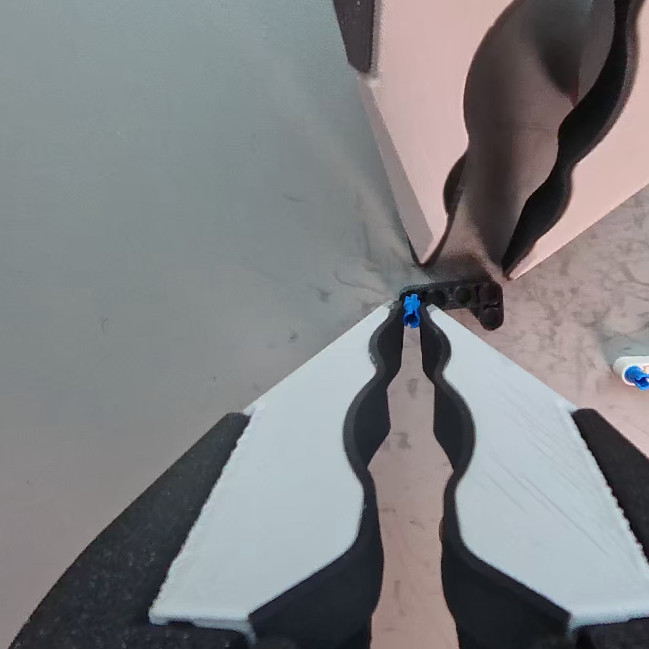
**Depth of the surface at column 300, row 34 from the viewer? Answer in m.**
0.155 m

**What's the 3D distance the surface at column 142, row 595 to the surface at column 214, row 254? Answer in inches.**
4.6 in

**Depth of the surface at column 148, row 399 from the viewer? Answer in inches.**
7.3 in

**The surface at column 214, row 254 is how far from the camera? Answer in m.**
0.172 m

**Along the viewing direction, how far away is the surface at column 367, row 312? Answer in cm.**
16.9 cm

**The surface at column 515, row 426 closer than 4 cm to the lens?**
no

